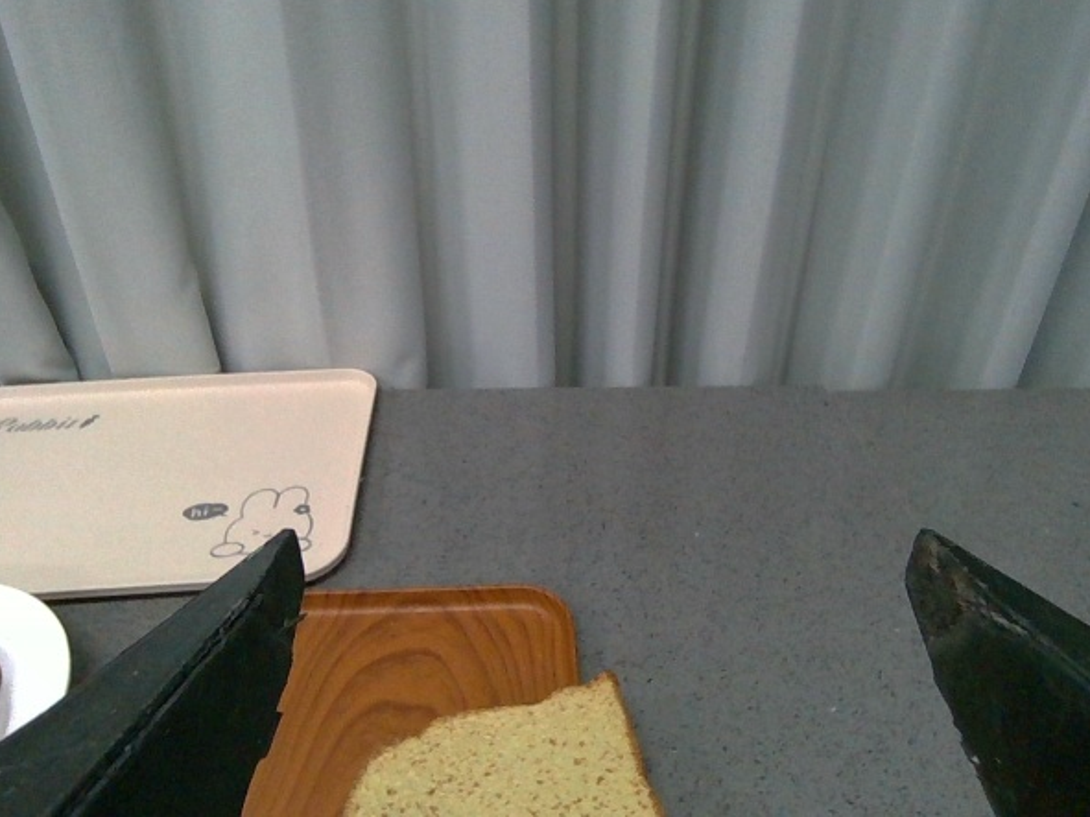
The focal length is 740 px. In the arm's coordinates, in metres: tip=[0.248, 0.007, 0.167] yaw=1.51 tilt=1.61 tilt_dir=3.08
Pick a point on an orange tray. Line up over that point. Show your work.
Orange tray: at (388, 661)
Spot straight below the gripper: below the image
Gap right in the image ≈ -0.099 m
Gap up in the image ≈ 0.222 m
Image right, in the arm's axes = (cos(yaw), sin(yaw)) = (cos(1.51), sin(1.51)) = (0.061, 0.998)
Image up, in the arm's axes = (-sin(yaw), cos(yaw)) = (-0.998, 0.061)
Move = gap right * image right + gap up * image up = -0.099 * (0.061, 0.998) + 0.222 * (-0.998, 0.061) = (-0.228, -0.085) m
New position = tip + move = (0.248, 0.007) + (-0.228, -0.085) = (0.020, -0.078) m
Length of the move = sqrt((-0.228)^2 + (-0.085)^2) = 0.243 m
Lined up already (within 0.02 m)? 0.243 >= 0.02, so no
